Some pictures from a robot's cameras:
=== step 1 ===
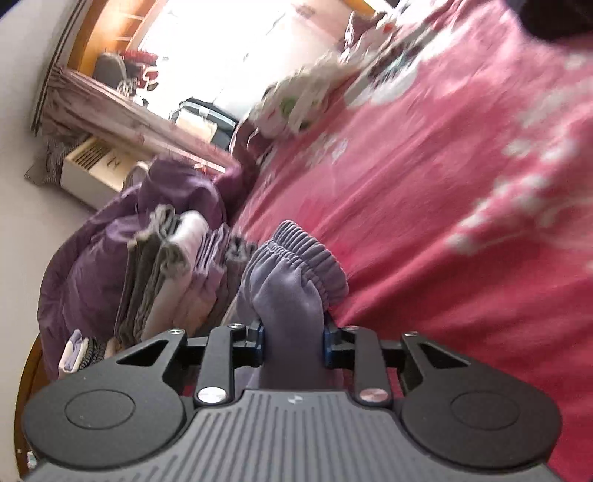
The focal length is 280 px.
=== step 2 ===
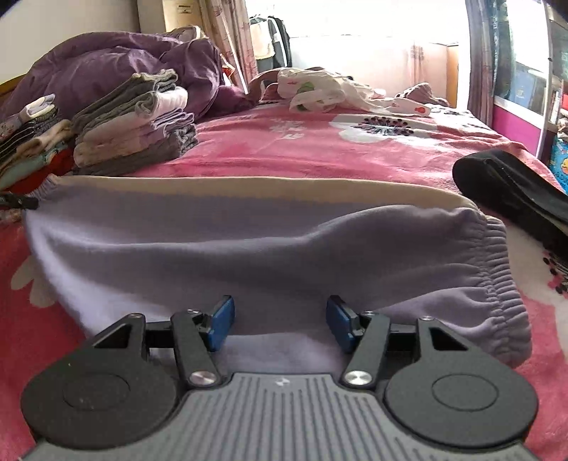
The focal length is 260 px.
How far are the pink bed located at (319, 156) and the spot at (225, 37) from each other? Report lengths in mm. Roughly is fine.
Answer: 1960 mm or so.
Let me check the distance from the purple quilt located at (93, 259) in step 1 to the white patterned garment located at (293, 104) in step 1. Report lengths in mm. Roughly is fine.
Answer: About 612 mm apart.
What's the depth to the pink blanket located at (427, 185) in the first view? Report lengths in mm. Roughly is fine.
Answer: 179 mm, roughly.
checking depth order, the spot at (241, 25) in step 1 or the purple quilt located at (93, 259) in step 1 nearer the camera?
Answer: The purple quilt located at (93, 259) in step 1 sits closer.
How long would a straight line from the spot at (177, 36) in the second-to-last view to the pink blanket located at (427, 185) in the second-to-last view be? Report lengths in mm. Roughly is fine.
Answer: Close to 3433 mm.
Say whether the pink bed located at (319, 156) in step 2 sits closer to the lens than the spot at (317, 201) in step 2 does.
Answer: no
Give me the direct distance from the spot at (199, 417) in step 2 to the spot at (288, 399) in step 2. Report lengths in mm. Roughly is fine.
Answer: It comes to 20 mm.
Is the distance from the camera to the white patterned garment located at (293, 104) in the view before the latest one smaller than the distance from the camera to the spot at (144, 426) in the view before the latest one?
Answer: no
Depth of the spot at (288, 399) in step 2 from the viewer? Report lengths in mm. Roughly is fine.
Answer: Depth: 50 mm.
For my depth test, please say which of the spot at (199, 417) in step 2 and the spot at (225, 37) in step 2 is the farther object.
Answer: The spot at (225, 37) in step 2, I'd say.
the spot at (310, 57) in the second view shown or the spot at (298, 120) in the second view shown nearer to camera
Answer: the spot at (298, 120) in the second view shown
